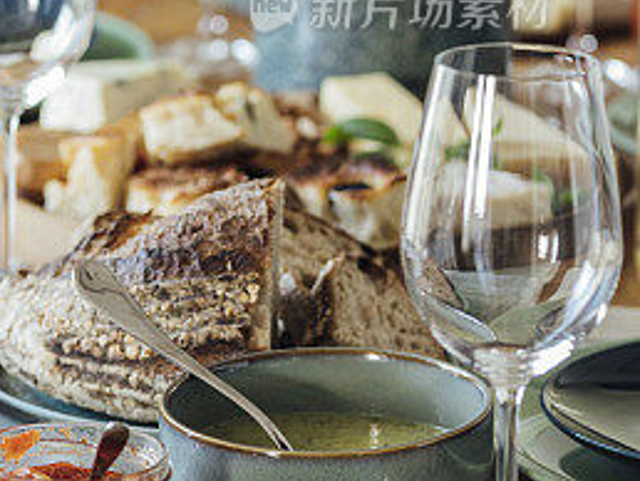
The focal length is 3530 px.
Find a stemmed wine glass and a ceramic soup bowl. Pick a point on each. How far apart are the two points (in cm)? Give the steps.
Stemmed wine glass: at (512, 278), depth ≈ 132.9 cm
Ceramic soup bowl: at (341, 447), depth ≈ 148.9 cm
Offset across the image ≈ 9.6 cm
Depth offset = 148.9 − 132.9 = 16.0 cm
Total distance = √(offset across the image² + depth offset²) = √(9.6² + 16.0²) = 18.7 cm
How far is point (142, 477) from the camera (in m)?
1.41
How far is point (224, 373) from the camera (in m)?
1.51
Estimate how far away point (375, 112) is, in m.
1.95
